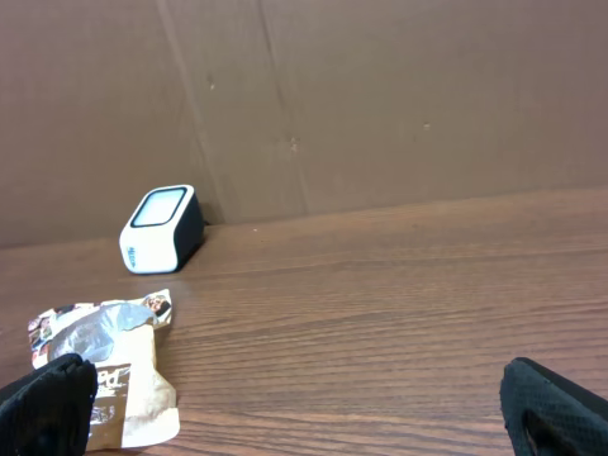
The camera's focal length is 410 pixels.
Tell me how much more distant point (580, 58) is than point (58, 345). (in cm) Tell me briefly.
About 9.0 cm.
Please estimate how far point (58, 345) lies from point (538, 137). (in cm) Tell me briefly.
~61.2 cm
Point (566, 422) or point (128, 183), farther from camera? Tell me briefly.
point (128, 183)
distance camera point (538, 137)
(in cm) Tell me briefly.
Estimated at 53.7 cm.
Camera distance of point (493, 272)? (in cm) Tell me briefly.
Maybe 42.2 cm.
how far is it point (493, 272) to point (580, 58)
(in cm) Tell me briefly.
Best guess: 29.2 cm.
